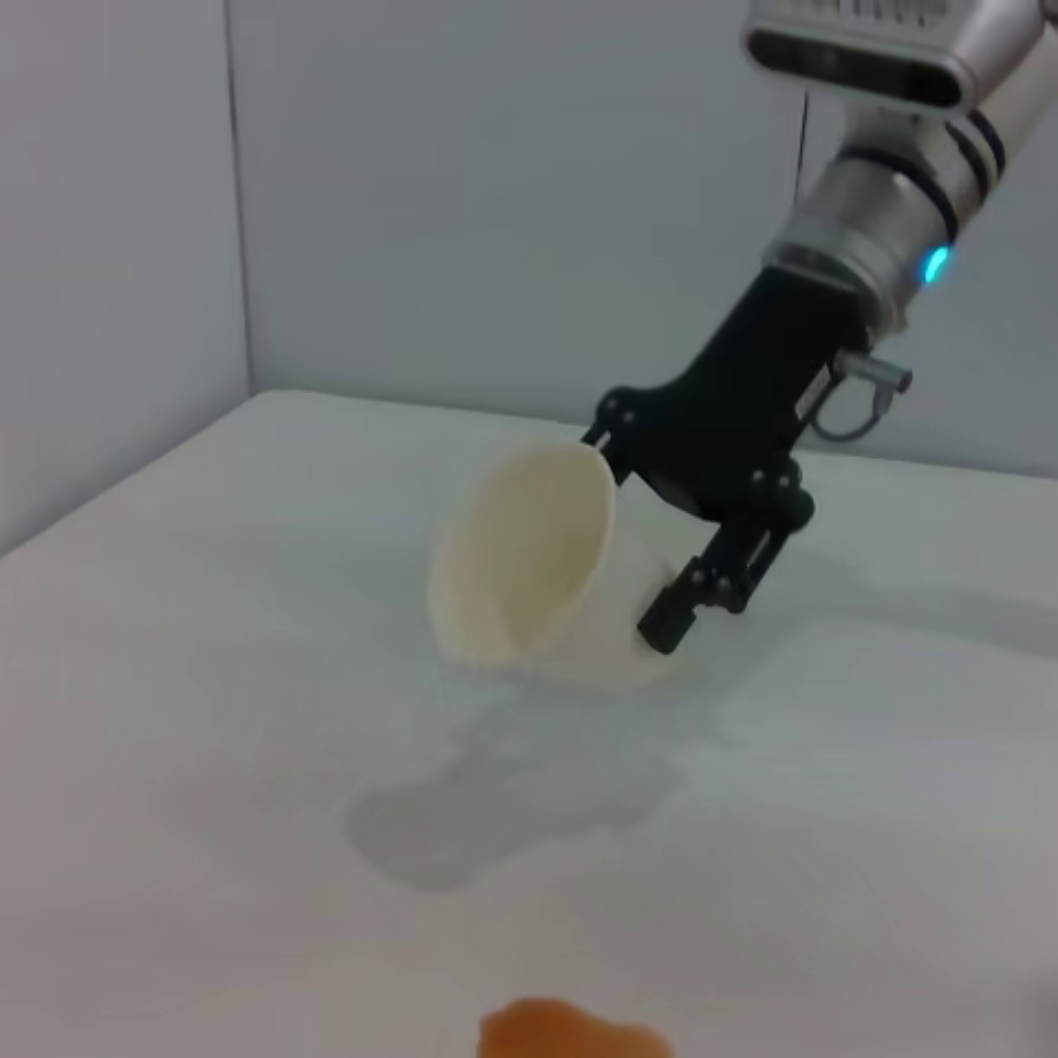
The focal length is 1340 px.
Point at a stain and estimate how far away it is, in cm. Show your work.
Pixel: (530, 1026)
Opposite edges: (481, 1028), (644, 1028)
Apparent size = 644 - 481 = 163 px
True size ≈ 5.0 cm
Depth = focal length · true size / apparent size = 1340 · 5.0 / 163 = 41.1 cm
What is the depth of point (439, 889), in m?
0.473
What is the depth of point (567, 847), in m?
0.499
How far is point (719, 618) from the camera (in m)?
0.689
